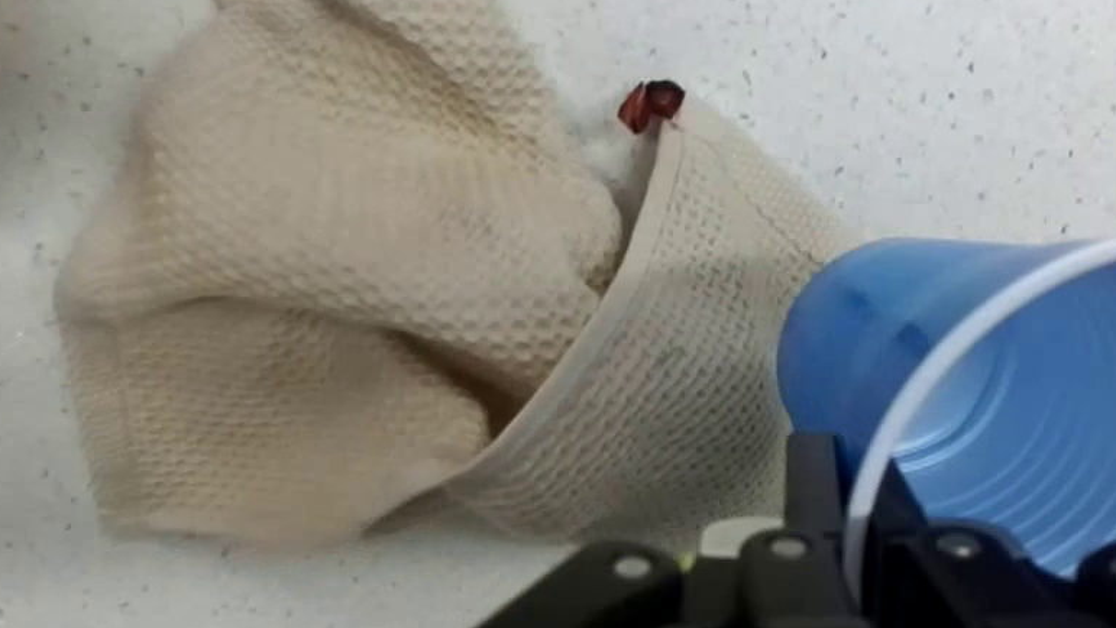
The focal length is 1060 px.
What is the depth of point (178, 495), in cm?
35.4
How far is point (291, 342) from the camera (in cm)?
30.9
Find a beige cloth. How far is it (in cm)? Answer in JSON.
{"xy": [353, 345], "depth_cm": 30.0}
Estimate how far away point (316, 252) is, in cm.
27.2
